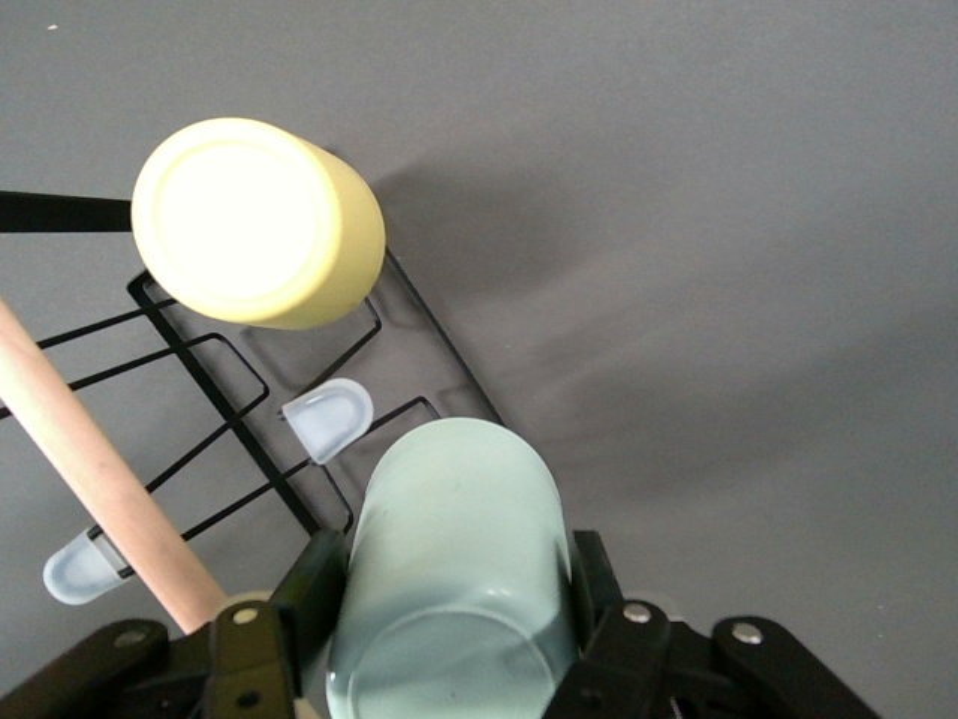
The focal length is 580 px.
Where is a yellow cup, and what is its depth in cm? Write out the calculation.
Location: (261, 231)
Endpoints: (135, 186), (379, 267)
Span in the image = √((379 - 135)² + (267 - 186)²) = 257 px
Real span ≈ 7.7 cm
Depth = focal length · real span / span in the image = 580 · 7.7 / 257 = 17.4 cm
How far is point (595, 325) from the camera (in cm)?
31.6
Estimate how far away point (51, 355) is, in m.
0.33
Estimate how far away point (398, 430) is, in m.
0.33
